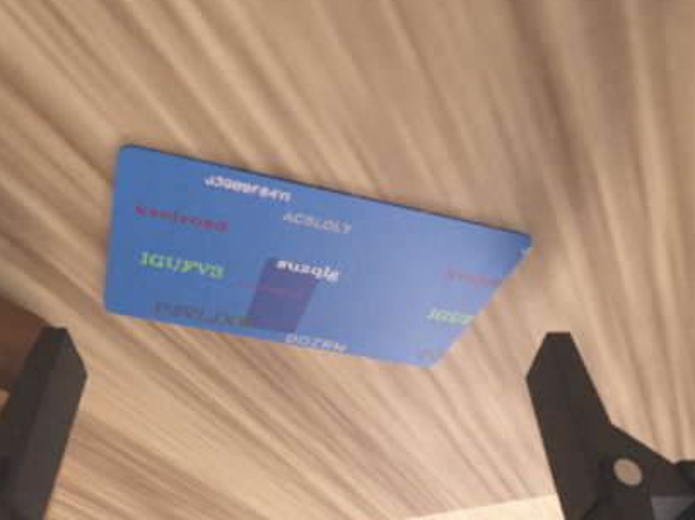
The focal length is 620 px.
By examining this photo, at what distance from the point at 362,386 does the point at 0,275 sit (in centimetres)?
9.7

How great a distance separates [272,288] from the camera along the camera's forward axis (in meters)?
0.142

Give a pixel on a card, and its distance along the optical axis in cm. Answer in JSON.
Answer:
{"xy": [296, 260], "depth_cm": 13.5}

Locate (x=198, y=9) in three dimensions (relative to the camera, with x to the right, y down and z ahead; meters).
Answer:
(-0.023, -0.038, 0.091)

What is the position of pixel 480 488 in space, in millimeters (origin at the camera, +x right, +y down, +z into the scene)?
(48, 83, 235)

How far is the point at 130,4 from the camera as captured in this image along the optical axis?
90 millimetres

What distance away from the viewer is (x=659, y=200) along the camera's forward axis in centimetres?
12.4

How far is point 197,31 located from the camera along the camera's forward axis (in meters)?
0.094

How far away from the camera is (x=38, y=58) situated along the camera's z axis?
0.096m

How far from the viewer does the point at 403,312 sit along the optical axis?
150 millimetres

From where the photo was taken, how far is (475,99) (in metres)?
0.105

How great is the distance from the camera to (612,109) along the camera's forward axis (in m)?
0.107
